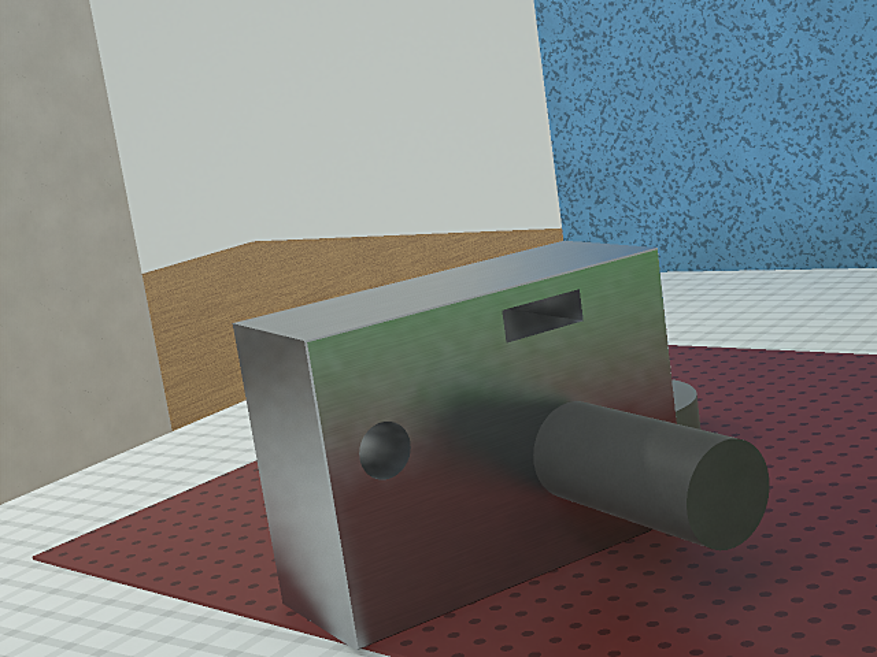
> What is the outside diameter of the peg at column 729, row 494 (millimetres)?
30 mm
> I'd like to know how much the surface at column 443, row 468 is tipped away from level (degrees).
90°
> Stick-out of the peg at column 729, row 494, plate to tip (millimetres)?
67 mm
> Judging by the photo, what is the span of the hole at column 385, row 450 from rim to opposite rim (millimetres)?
17 mm
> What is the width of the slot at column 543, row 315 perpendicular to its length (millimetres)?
10 mm
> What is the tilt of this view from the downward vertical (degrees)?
78°
